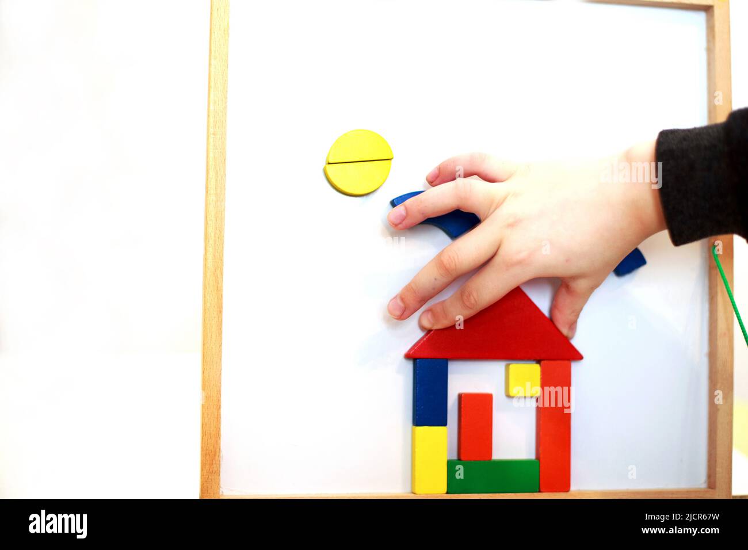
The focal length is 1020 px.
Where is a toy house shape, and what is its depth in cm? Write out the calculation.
Position in the image: (493, 344)
Edges: (458, 491), (528, 296)
Size in pixels = sqrt((528 - 458)**2 + (491 - 296)**2) = 207 px
Physical size ~ 10.9 cm
Depth = focal length * physical size / size in pixels = 1020 * 10.9 / 207 = 53.7 cm
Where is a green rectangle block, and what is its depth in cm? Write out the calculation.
Position in the image: (492, 476)
Edges: (446, 477), (539, 475)
Size in pixels = sqrt((539 - 446)**2 + (477 - 475)**2) = 93 px
Physical size ~ 4.8 cm
Depth = focal length * physical size / size in pixels = 1020 * 4.8 / 93 = 52.6 cm
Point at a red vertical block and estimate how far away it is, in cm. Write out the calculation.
Position in the image: (554, 427)
Edges: (554, 491), (556, 361)
Size in pixels = sqrt((556 - 554)**2 + (491 - 361)**2) = 130 px
Physical size ~ 6.9 cm
Depth = focal length * physical size / size in pixels = 1020 * 6.9 / 130 = 54.1 cm
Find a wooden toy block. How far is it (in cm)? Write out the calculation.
Position in the image: (498, 335)
Edges: (408, 350), (560, 331)
Size in pixels = sqrt((560 - 408)**2 + (350 - 331)**2) = 153 px
Physical size ~ 8.0 cm
Depth = focal length * physical size / size in pixels = 1020 * 8.0 / 153 = 53.3 cm
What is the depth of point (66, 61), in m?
0.526
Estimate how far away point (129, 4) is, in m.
0.529
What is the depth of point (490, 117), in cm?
55.0
